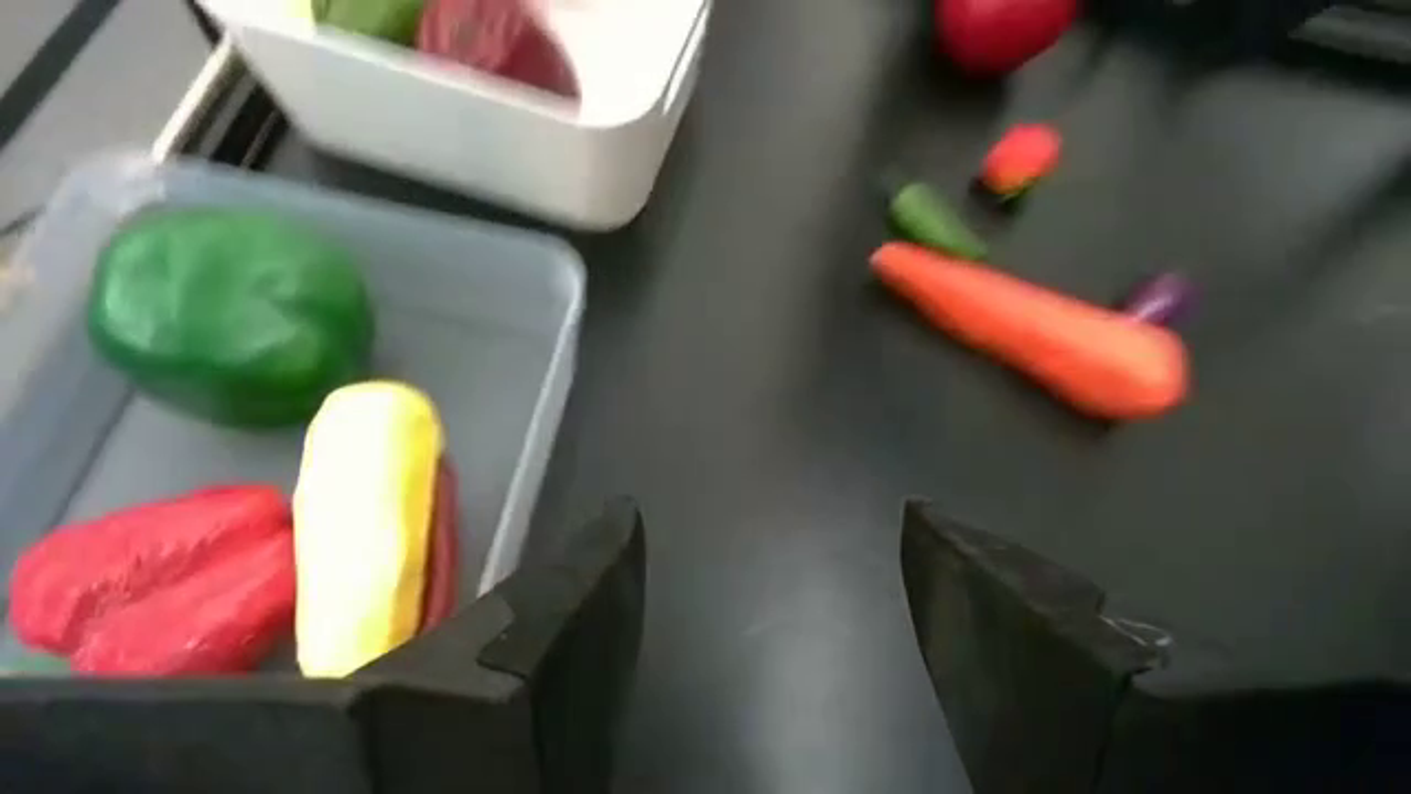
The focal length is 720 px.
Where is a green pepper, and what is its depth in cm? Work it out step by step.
Location: (228, 298)
Opposite edges: (205, 417), (259, 212)
Size in the image = √((259 − 205)² + (417 − 212)²) = 212 px
True size ≈ 7.7 cm
Distance = focal length × true size / size in the image = 720 × 7.7 / 212 = 26.2 cm
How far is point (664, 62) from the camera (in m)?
0.294
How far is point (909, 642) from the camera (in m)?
0.289
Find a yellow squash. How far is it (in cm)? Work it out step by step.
Location: (375, 442)
Opposite edges: (297, 521), (426, 539)
Size in the image = √((426 − 297)² + (539 − 521)²) = 130 px
True size ≈ 3.9 cm
Distance = focal length × true size / size in the image = 720 × 3.9 / 130 = 21.6 cm
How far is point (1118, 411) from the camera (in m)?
0.322
